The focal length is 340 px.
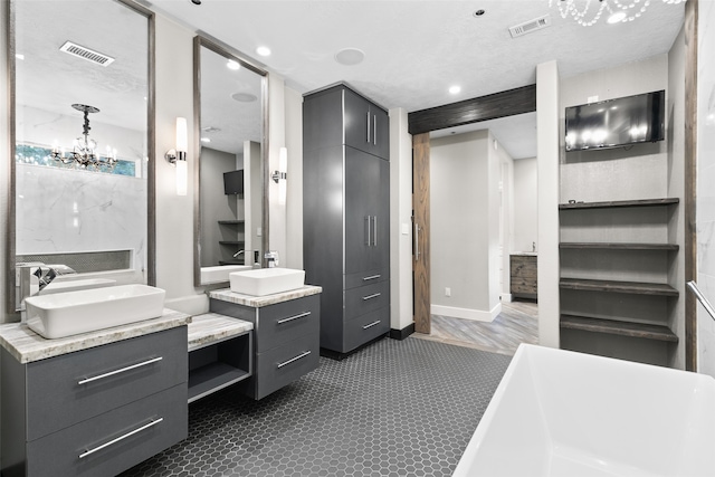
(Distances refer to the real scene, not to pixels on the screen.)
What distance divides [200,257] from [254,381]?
922 millimetres

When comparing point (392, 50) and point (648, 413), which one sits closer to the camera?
point (648, 413)

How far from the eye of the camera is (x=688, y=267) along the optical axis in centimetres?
215

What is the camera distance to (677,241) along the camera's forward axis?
2482mm

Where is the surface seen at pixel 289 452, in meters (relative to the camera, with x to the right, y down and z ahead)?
(-0.37, 1.16, 1.85)

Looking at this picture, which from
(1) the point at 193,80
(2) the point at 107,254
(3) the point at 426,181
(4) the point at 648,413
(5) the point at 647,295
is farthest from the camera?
(3) the point at 426,181

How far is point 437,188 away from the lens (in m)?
4.98

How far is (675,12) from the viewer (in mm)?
2178

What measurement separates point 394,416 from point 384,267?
1756mm

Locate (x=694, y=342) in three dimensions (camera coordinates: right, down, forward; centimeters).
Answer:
(208, 64, 211)

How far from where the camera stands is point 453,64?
2.82 m

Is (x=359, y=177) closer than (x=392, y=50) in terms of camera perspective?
No

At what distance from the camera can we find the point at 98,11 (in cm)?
192

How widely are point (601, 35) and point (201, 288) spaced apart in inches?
132

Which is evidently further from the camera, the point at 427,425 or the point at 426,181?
the point at 426,181

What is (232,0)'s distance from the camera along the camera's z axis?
6.72ft

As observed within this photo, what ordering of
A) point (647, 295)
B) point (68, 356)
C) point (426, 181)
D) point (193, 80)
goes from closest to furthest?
point (68, 356)
point (193, 80)
point (647, 295)
point (426, 181)

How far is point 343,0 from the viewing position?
206 cm

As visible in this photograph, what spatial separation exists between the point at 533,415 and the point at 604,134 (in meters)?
2.31

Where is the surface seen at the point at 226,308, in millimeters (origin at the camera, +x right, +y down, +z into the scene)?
(-896, 480, 2328)

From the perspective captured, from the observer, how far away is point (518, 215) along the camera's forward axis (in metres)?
6.34

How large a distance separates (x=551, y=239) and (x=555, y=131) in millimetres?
895

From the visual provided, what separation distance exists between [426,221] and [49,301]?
3360 millimetres
